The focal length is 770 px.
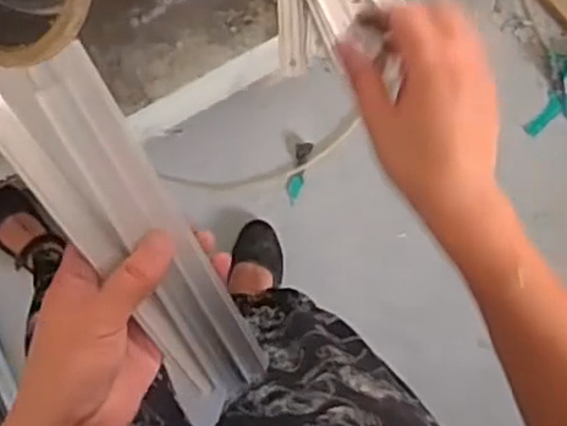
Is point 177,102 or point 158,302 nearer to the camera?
point 158,302

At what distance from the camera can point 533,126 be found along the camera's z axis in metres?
1.501

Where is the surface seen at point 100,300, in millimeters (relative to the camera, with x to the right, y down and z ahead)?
(-97, 47, 418)

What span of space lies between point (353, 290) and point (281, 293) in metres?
0.218

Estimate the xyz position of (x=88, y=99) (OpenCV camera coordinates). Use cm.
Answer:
(-10.5, -6.1, 41.9)

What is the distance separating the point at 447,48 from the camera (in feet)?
1.392

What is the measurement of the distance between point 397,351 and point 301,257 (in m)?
0.260

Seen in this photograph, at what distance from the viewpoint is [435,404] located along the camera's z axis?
58.46 inches

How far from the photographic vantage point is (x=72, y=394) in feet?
1.320

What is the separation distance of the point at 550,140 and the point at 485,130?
1163 millimetres

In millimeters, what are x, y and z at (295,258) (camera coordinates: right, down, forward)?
(22, 88, 1491)

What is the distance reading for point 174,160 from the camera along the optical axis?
1396 mm

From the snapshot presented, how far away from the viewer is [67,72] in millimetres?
412

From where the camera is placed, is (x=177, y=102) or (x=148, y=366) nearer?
(x=148, y=366)

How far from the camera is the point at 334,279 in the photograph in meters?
1.492

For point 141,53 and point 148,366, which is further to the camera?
point 141,53

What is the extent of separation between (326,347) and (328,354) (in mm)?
21

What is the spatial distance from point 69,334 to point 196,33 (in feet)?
0.823

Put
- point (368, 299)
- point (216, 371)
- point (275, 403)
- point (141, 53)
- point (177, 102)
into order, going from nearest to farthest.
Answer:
point (216, 371), point (141, 53), point (275, 403), point (177, 102), point (368, 299)

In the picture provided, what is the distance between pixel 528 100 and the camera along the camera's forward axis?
149.3 cm

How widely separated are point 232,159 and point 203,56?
86.7 centimetres

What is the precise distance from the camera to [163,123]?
135.3 centimetres

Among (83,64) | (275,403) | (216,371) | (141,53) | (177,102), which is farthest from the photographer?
(177,102)
